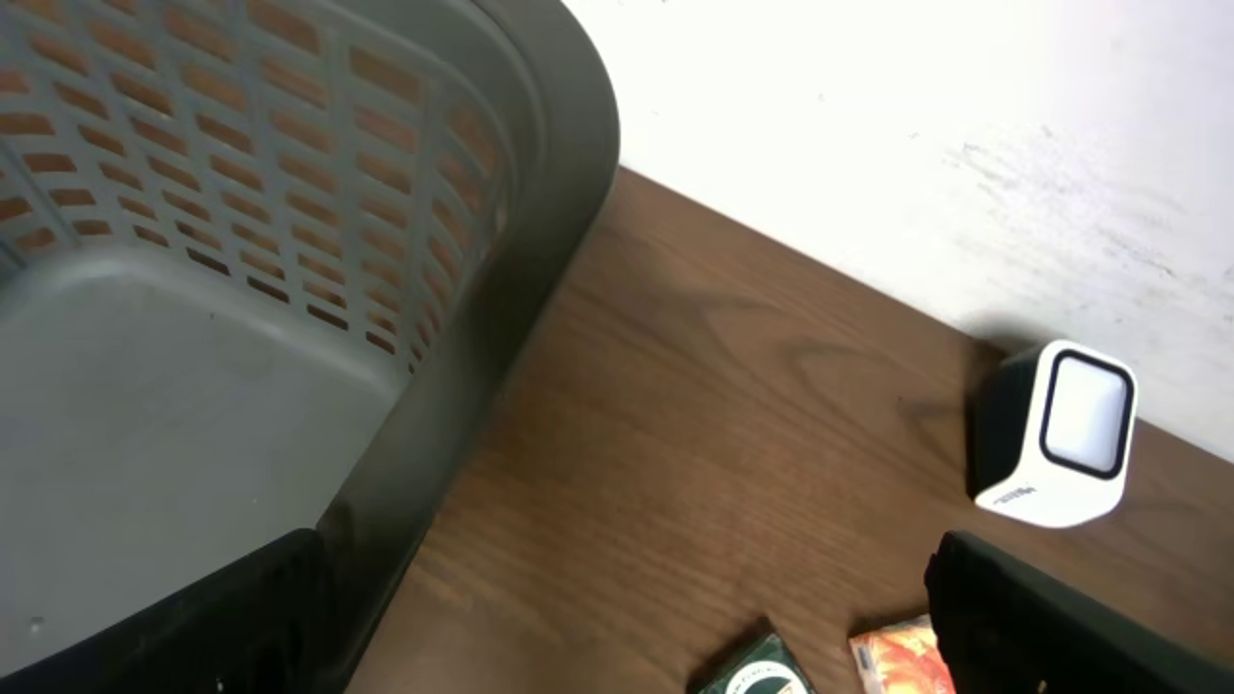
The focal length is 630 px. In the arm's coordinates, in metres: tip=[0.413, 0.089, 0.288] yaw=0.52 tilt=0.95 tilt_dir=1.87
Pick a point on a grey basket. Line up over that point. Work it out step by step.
Grey basket: at (280, 157)
Going straight down, the gripper lands at: (462, 634)
Error right in the picture ≈ -0.105 m
Error up in the picture ≈ 0.167 m
Picture right, in the arm's axes = (cos(yaw), sin(yaw)) = (cos(0.52), sin(0.52)) = (0.868, 0.497)
Picture up, in the arm's axes = (-sin(yaw), cos(yaw)) = (-0.497, 0.868)
Move = error right × picture right + error up × picture up = -0.105 × (0.868, 0.497) + 0.167 × (-0.497, 0.868) = (-0.174, 0.093) m
New position = tip + move = (0.413, 0.089) + (-0.174, 0.093) = (0.239, 0.182) m
Distance to move = √((-0.174)² + 0.093²) = 0.197 m
Lined up before moving (within 0.02 m)? 0.197 ≥ 0.02, so no
